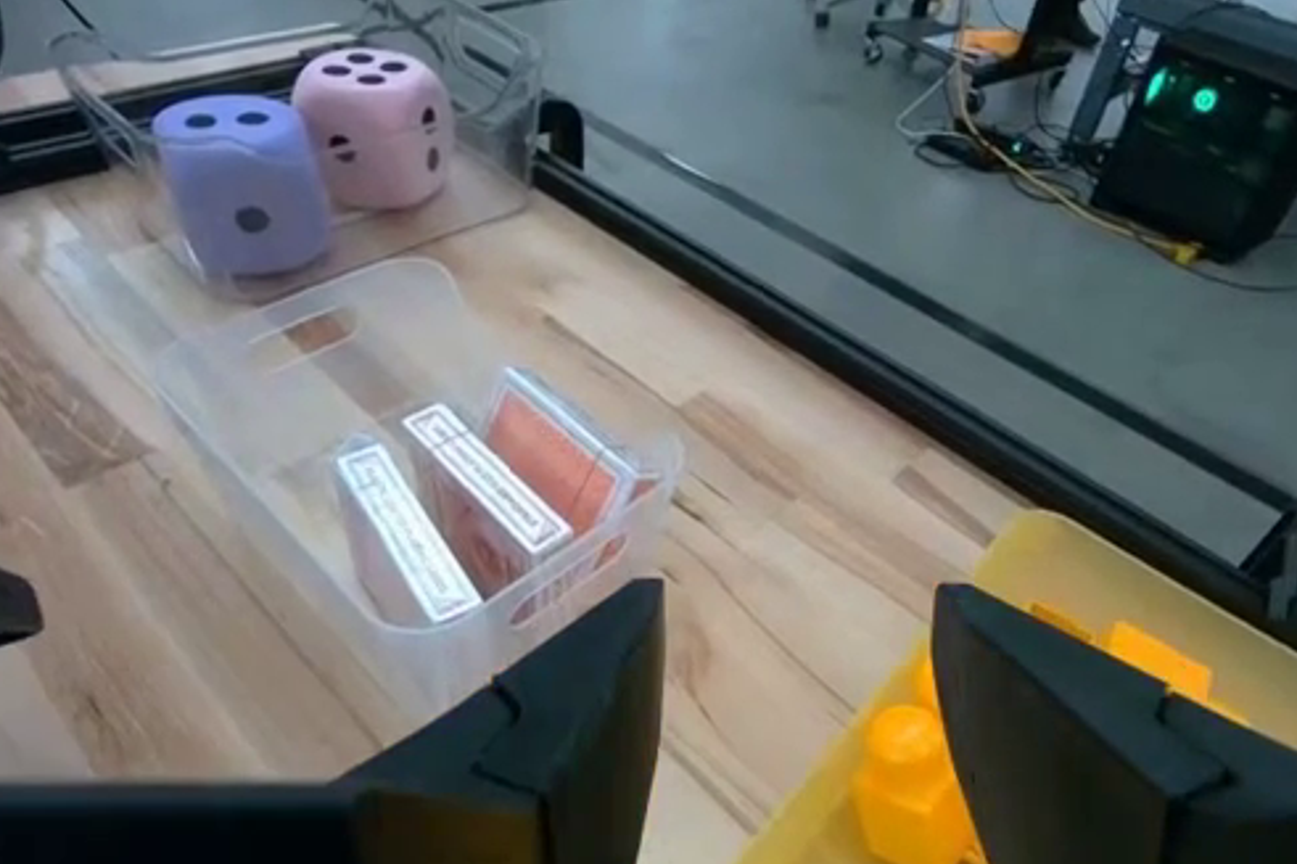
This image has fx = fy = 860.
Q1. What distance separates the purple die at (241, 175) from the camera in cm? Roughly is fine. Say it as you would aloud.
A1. Forty-eight centimetres.

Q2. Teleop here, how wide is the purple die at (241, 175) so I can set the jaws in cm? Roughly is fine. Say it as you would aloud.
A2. Eight centimetres.

